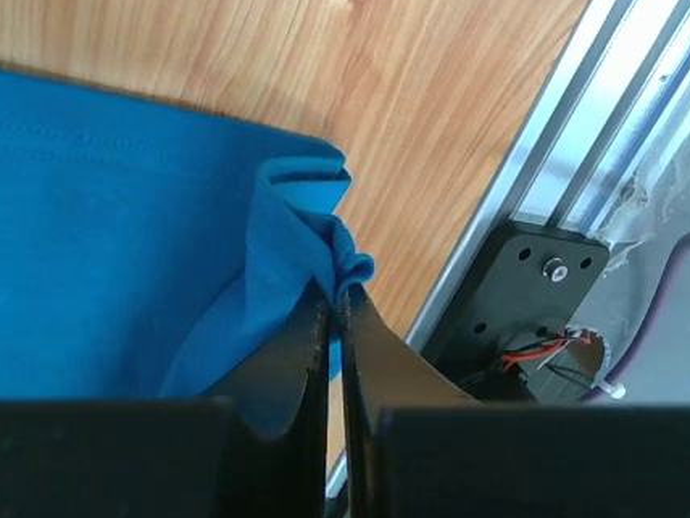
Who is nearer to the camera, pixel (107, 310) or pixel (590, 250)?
pixel (107, 310)
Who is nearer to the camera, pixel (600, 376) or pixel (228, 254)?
pixel (228, 254)
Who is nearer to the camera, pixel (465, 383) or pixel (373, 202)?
pixel (373, 202)
